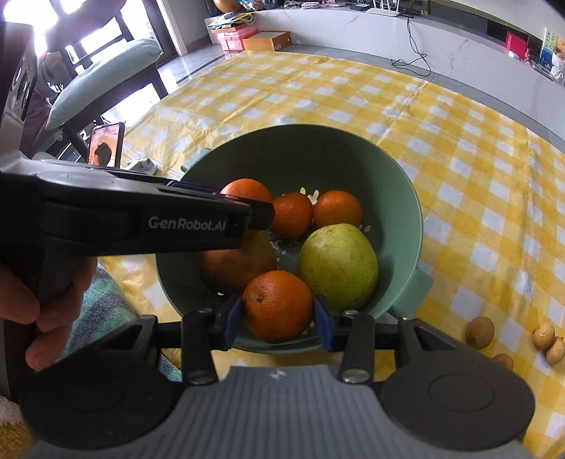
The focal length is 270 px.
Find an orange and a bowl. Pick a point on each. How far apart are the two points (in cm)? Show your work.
Orange: at (277, 300), depth ≈ 12.2 cm
Bowl: at (289, 158), depth ≈ 25.4 cm
Gap across the image ≈ 10.8 cm
Depth gap = 25.4 - 12.2 = 13.2 cm
Straight-line distance = √(gap across the image² + depth gap²) = √(10.8² + 13.2²) = 17.1 cm
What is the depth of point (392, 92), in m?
0.376
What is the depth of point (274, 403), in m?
0.047
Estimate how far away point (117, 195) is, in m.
0.061
